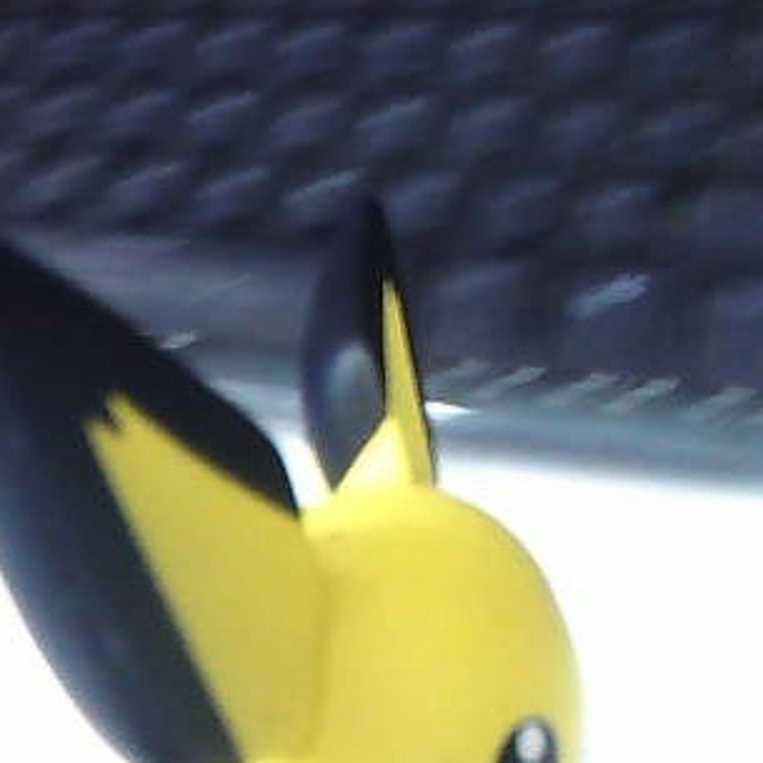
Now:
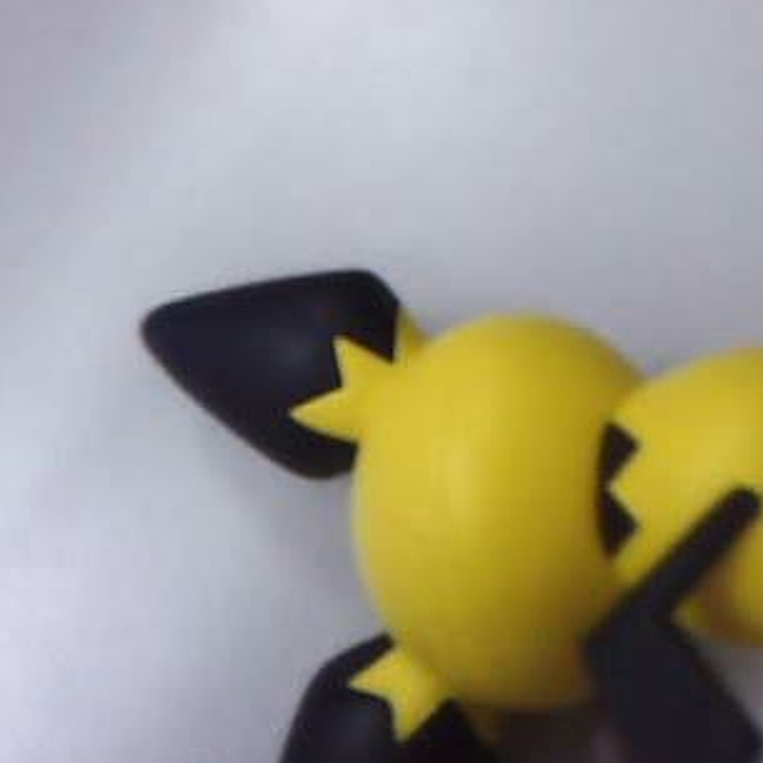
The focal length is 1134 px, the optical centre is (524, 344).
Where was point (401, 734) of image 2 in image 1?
out of view
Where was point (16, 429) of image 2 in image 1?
out of view
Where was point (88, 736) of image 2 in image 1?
out of view
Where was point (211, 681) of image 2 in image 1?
out of view
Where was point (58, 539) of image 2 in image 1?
out of view
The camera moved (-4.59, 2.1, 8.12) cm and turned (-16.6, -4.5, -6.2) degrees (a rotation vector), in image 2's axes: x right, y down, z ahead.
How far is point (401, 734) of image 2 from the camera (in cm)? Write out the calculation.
Match in image 1: out of view, so can't triangulate
Estimated depth ≈ 9.5 cm
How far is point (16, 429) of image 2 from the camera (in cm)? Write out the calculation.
Match in image 1: out of view, so can't triangulate
Estimated depth ≈ 13.0 cm
